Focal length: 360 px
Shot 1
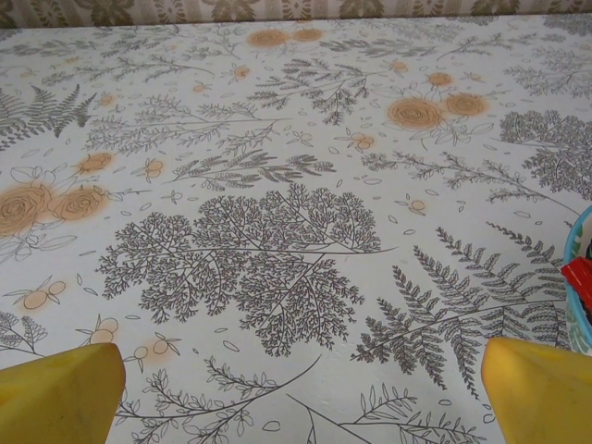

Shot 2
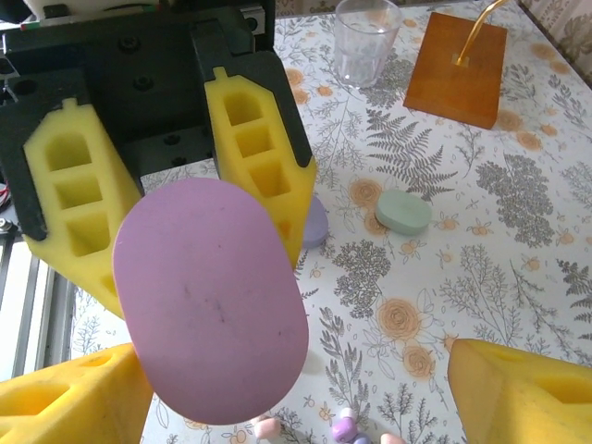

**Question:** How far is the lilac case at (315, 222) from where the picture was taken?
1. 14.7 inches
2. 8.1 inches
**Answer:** 1. 14.7 inches

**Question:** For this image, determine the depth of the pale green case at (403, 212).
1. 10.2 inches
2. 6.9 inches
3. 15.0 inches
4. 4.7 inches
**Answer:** 3. 15.0 inches

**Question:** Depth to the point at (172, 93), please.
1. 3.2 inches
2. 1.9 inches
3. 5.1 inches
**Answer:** 3. 5.1 inches

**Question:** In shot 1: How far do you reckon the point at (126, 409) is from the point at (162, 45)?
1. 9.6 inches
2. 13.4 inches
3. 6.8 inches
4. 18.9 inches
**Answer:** 2. 13.4 inches

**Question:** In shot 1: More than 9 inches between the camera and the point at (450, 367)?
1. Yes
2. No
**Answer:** 2. No

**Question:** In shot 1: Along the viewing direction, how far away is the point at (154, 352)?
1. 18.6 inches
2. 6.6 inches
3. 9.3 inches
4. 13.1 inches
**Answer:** 2. 6.6 inches

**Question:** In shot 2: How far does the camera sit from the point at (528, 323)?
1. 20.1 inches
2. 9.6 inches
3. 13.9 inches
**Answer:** 3. 13.9 inches

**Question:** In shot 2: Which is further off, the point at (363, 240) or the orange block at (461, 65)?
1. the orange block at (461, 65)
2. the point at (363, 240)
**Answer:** 1. the orange block at (461, 65)

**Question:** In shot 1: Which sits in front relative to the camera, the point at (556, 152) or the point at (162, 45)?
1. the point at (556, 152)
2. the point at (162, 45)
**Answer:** 1. the point at (556, 152)

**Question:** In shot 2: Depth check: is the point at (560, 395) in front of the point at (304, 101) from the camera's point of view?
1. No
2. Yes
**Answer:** 2. Yes

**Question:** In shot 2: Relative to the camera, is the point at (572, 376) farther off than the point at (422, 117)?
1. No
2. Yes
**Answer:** 1. No

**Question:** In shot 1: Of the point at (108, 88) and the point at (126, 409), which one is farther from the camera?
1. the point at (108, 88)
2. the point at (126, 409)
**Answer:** 1. the point at (108, 88)

